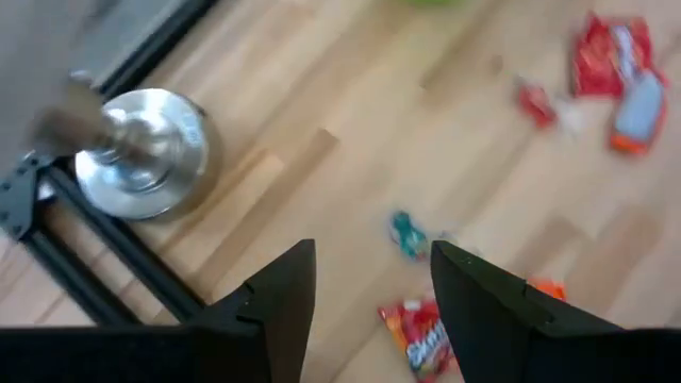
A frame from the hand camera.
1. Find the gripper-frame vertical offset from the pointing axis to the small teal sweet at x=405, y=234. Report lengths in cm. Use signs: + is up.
-9
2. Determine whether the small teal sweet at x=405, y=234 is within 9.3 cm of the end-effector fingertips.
no
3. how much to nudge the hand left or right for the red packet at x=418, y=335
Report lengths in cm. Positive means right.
5
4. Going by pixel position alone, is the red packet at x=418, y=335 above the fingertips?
no
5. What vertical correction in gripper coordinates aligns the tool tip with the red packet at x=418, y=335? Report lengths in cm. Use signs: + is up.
-16
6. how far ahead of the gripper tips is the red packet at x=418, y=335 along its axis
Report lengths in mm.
136
